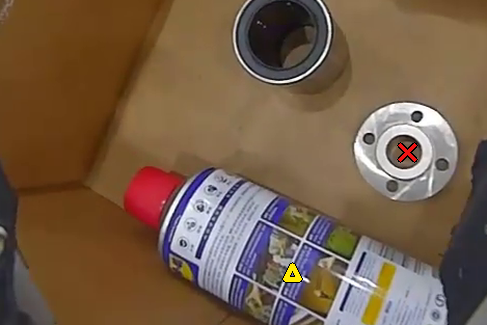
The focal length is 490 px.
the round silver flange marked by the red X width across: 6cm.
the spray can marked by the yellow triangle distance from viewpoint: 24cm.
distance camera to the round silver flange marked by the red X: 29cm.
